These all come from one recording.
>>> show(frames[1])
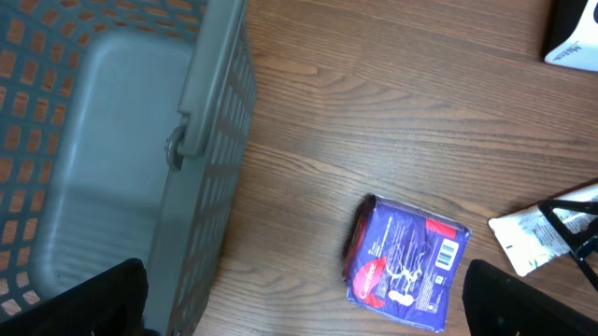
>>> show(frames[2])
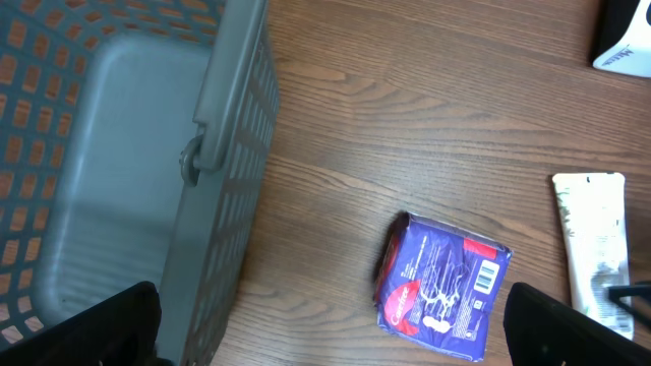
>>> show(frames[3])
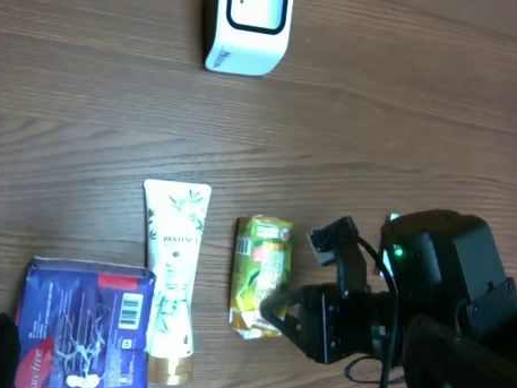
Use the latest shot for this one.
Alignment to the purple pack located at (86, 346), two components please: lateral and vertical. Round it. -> 11 centimeters left, then 19 centimeters down
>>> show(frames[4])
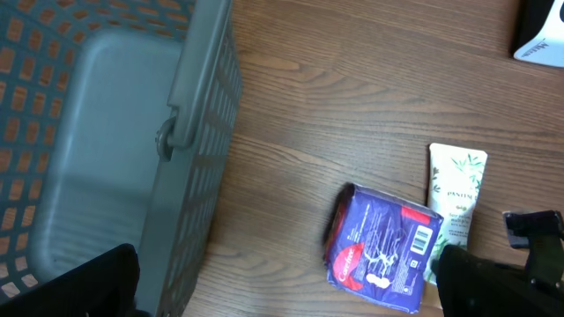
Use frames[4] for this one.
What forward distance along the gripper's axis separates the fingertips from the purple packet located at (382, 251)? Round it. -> 19 centimeters
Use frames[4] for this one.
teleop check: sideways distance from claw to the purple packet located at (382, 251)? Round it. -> 12 centimeters right
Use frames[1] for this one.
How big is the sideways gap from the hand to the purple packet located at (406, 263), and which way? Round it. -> 12 centimeters right
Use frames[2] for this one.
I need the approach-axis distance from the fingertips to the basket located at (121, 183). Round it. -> 30 centimeters
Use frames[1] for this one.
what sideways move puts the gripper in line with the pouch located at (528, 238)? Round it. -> 30 centimeters right
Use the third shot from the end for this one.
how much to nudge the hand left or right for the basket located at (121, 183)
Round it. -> 26 centimeters left
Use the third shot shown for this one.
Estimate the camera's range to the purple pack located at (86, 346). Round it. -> 33 centimeters
